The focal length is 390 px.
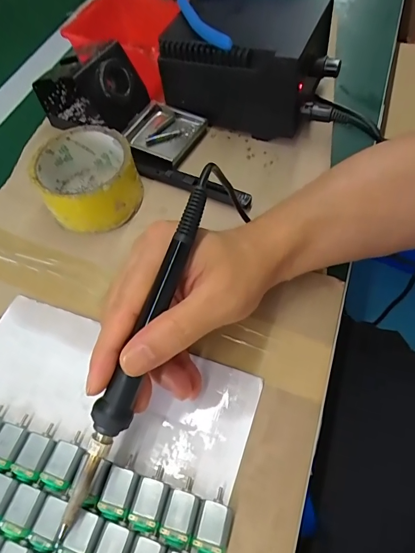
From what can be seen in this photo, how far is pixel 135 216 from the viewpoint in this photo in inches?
13.86

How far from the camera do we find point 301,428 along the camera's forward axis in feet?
0.844

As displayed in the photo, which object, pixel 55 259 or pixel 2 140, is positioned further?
pixel 2 140

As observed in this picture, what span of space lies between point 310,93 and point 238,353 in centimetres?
28.4

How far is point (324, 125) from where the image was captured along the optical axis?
1.201 ft

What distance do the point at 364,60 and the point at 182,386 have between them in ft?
2.067

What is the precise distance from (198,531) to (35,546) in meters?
0.092

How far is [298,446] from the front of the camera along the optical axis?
253 mm

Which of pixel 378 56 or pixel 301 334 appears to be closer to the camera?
pixel 301 334

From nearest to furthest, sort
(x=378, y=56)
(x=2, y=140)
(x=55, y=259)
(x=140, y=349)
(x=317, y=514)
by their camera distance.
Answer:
1. (x=140, y=349)
2. (x=55, y=259)
3. (x=317, y=514)
4. (x=2, y=140)
5. (x=378, y=56)

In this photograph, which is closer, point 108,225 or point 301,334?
point 301,334

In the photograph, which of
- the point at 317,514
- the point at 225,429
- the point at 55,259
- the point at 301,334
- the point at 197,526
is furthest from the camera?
the point at 317,514

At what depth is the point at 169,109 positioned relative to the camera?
40.4 centimetres

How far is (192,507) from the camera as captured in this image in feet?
0.729

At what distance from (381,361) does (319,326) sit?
21.5 cm

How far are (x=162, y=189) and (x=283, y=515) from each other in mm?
279

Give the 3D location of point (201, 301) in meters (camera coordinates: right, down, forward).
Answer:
(-0.003, 0.013, 0.209)

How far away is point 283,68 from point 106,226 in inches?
7.95

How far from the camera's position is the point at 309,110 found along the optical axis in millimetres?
360

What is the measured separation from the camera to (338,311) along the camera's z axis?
295 mm

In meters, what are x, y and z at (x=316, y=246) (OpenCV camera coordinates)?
(0.075, -0.020, 0.265)

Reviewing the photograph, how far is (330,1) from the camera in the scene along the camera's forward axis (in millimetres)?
358

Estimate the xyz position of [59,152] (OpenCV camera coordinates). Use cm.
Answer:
(-13.5, -11.4, 35.2)
